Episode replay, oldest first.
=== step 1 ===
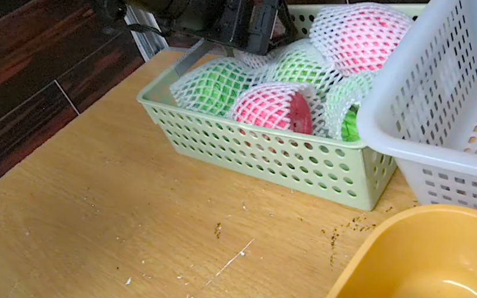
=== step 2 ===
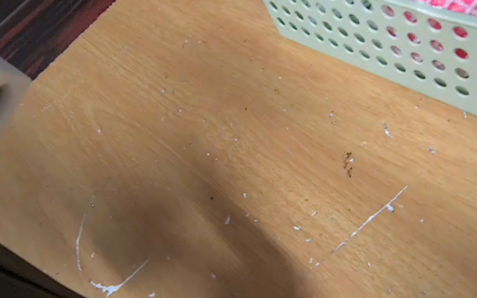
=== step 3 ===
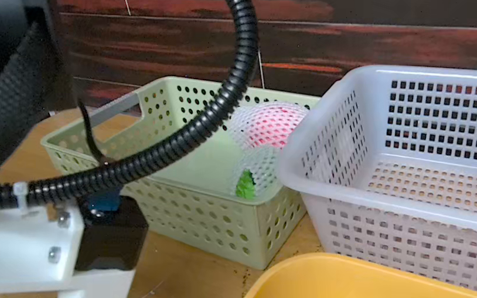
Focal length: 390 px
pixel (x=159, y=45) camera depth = 667 mm.
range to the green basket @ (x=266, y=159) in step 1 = 379 mm.
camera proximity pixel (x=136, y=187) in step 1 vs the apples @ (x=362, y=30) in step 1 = The apples @ (x=362, y=30) in step 1.
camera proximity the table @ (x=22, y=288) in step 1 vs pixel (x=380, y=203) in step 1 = Pixel (x=380, y=203) in step 1.
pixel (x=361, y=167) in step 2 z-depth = 258 mm.
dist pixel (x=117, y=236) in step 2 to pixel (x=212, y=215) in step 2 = 85 mm.
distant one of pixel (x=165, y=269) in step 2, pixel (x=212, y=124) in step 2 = Pixel (x=212, y=124) in step 2.
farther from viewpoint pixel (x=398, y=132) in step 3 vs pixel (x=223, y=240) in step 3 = Pixel (x=398, y=132) in step 3.
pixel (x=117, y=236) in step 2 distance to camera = 325 mm.
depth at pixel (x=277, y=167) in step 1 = 375 mm.
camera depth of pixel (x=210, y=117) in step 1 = 392 mm.
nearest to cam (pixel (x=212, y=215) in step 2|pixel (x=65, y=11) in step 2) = Pixel (x=212, y=215) in step 2.
